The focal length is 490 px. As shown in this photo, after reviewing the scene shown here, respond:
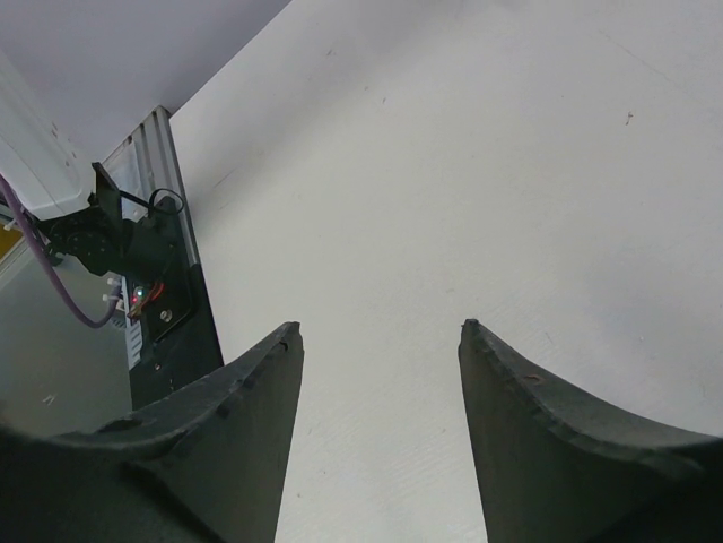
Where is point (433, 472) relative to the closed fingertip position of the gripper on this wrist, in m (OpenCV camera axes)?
(0.043, 0.118, 0.180)

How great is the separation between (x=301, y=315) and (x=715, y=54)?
0.378 metres

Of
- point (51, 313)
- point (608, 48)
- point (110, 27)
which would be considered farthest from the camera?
point (51, 313)

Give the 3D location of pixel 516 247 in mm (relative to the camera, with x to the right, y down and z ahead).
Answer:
(115, -18, 356)

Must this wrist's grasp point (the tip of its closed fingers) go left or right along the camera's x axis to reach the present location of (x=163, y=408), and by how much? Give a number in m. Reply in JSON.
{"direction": "left", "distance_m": 0.040}

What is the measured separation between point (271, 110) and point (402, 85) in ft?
0.615

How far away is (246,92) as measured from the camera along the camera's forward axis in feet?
2.118

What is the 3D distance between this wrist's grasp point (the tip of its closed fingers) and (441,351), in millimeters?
221

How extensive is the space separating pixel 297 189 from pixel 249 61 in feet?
0.877

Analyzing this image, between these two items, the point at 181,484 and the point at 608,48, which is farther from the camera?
the point at 608,48

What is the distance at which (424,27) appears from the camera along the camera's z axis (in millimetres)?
501

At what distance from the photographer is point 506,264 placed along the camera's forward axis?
0.355 meters

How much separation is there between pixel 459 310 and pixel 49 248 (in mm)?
444

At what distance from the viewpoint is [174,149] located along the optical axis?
69.6 cm

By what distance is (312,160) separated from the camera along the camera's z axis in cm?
52.3

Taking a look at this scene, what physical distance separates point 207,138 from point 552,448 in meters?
0.665

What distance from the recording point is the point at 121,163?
0.762 metres

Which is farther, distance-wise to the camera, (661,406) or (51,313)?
(51,313)

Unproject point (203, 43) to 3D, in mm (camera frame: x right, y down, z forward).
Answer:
(-225, -327, 710)

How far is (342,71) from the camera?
0.548m

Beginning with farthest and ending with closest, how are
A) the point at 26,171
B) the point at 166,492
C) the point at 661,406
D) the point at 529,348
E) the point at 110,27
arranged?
the point at 110,27
the point at 26,171
the point at 529,348
the point at 661,406
the point at 166,492

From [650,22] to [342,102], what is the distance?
29.3cm

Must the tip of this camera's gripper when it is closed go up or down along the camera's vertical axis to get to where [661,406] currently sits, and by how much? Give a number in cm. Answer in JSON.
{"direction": "down", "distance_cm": 5.9}

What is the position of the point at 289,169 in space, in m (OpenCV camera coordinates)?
(-0.077, -0.112, 0.537)

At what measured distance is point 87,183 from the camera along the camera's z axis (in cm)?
49.7

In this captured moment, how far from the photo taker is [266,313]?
475mm
